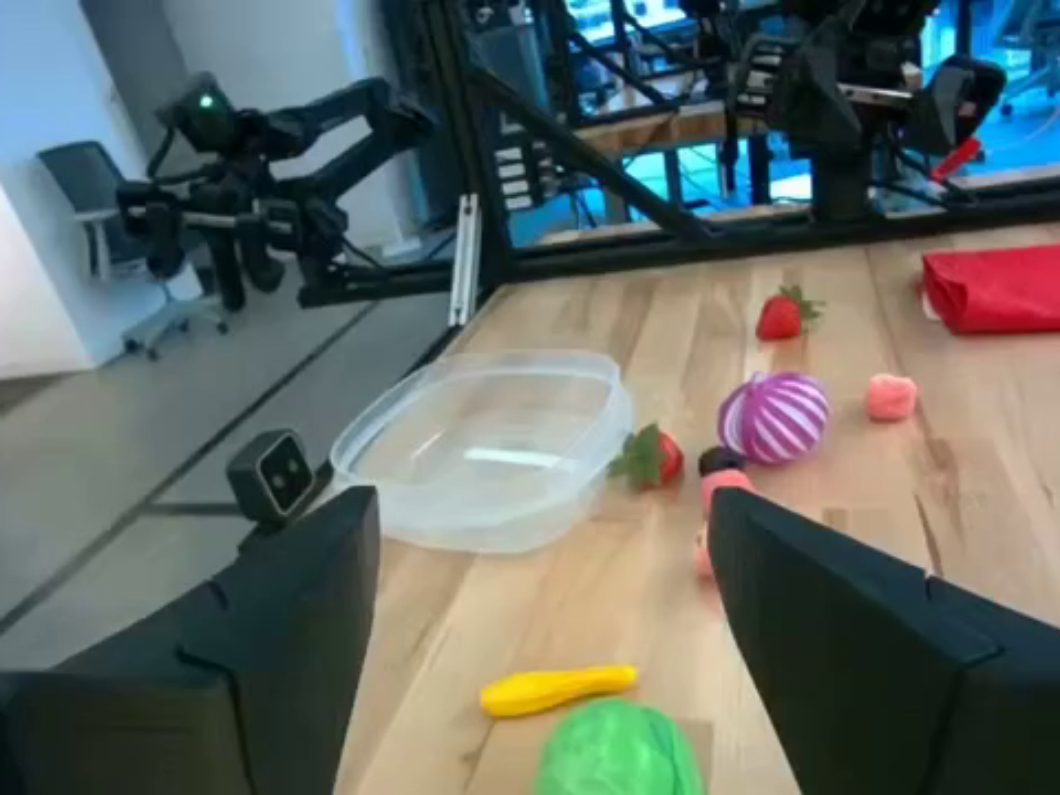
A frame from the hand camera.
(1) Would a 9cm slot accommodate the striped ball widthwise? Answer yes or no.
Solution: yes
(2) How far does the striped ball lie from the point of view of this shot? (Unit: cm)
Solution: 38.9
